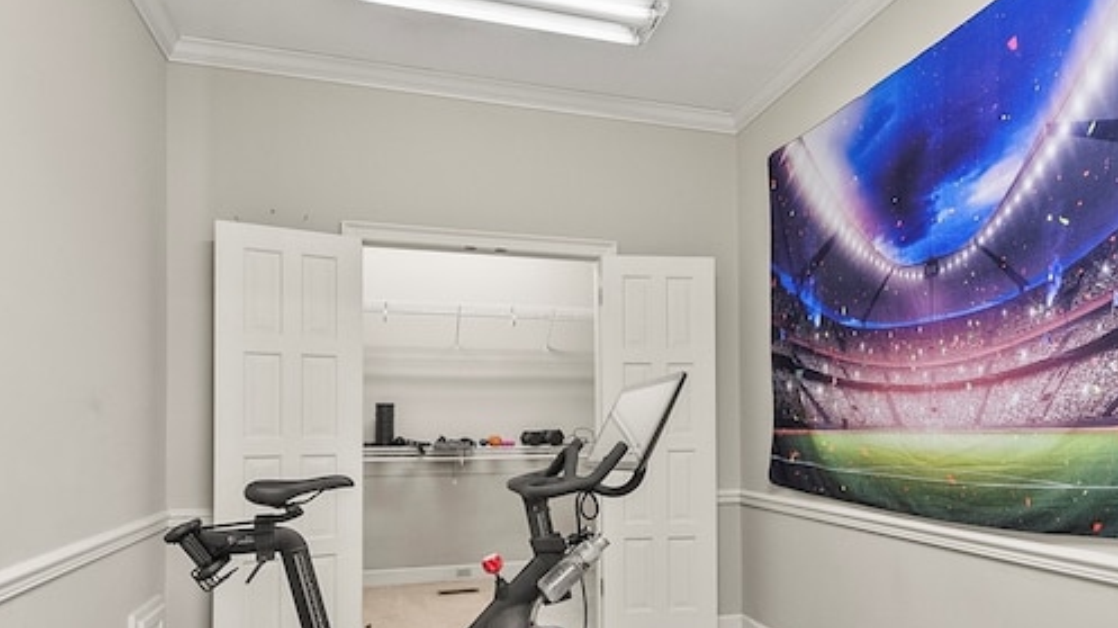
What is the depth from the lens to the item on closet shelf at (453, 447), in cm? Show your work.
Opposite edges: (431, 445), (476, 447)
True size parallel to the image plane ≈ 35.7 cm
Size in the image = √((476 − 431)² + (447 − 445)²) = 45 px
Focal length ≈ 700 px
Distance from the camera = focal length × true size ÷ size in the image = 700 × 35.7 ÷ 45 = 555.3 cm
